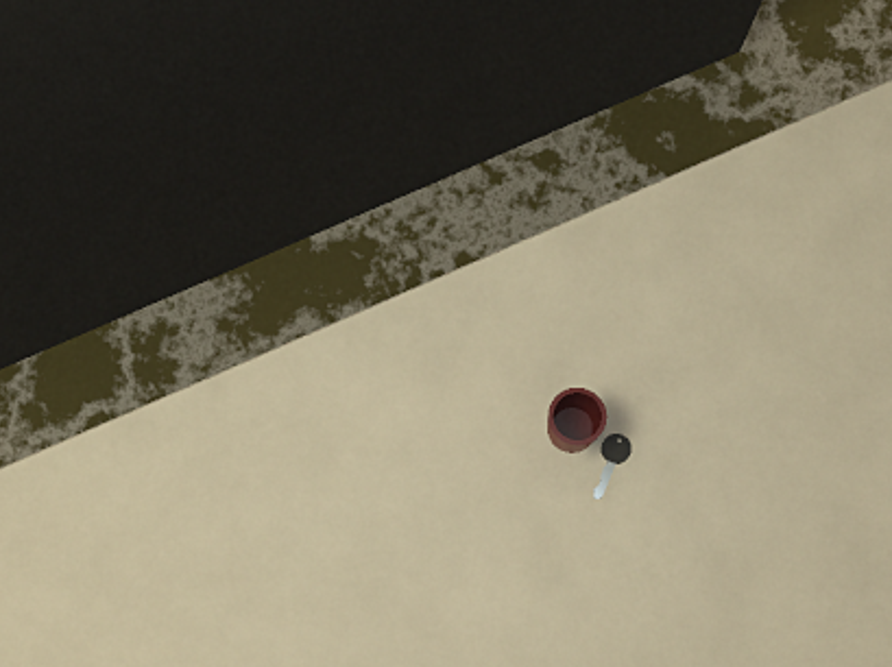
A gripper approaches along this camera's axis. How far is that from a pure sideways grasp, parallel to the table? 75°.
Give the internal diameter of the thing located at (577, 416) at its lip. 3.7 cm.
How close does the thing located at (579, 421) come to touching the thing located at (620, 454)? 0.7 cm.
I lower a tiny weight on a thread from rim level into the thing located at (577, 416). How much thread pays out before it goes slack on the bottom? 4.9 cm.
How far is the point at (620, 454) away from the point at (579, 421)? 4.2 cm.
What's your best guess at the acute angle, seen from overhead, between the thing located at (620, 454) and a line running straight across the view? 75°.
